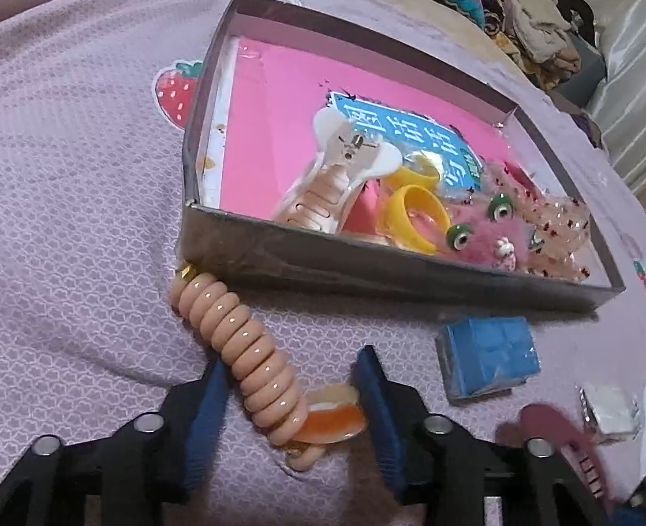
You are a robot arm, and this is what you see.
Roughly how much farther back than the orange charm at pixel [332, 416] is the blue box at pixel [489, 358] (centimetres)? Return JSON.
Answer:
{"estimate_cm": 2.4}
Which has the larger distance to the camera, point [283, 176] or point [265, 245]? Return JSON.
Answer:
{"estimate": "point [283, 176]"}
How far from the camera would you say the dark shallow box at pixel [407, 272] is (centimetres)? Return JSON.
Answer:
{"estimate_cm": 12.5}
